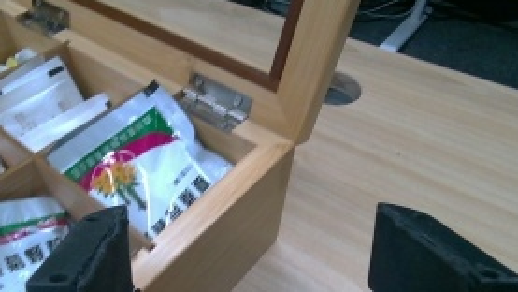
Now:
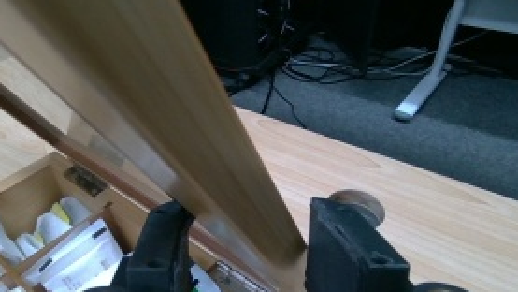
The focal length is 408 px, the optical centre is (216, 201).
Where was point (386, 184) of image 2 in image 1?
[363, 66]
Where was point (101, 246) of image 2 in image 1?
[58, 86]
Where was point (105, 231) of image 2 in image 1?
[63, 70]
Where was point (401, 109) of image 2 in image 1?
[381, 48]
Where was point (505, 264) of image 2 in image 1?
[479, 135]
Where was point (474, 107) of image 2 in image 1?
[451, 51]
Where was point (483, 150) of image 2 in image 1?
hidden
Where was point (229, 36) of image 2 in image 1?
out of view
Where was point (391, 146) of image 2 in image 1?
hidden
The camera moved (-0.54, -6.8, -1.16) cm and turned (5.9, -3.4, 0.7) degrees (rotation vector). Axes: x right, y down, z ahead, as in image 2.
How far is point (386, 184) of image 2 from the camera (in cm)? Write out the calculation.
Match in image 1: (363, 66)
Lens distortion: small
Corrected for the turn = (363, 66) rotated by (-5.9, 3.4, -0.7) degrees = (385, 107)
Parallax in y = 107 − 184 = -77 px
Pixels from centre = 107 − 201 = -94 px
Depth = (focal length × move down − pixels from centre × move ahead) / parallax = (408 × (-6.8) − (-94) × (-1.16)) / (-77) = (-2774.4 − 109.04) / (-77) = -2883.44 / (-77) = 37.4 cm
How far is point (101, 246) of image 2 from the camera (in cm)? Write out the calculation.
Match in image 1: (58, 86)
Lens distortion: small
Corrected for the turn = (58, 86) rotated by (-5.9, 3.4, -0.7) degrees = (87, 134)
Parallax in y = 134 − 246 = -112 px
Pixels from centre = 134 − 201 = -67 px
Depth = (focal length × move down − pixels from centre × move ahead) / parallax = (408 × (-6.8) − (-67) × (-1.16)) / (-112) = (-2774.4 − 77.72) / (-112) = -2852.12 / (-112) = 25.5 cm
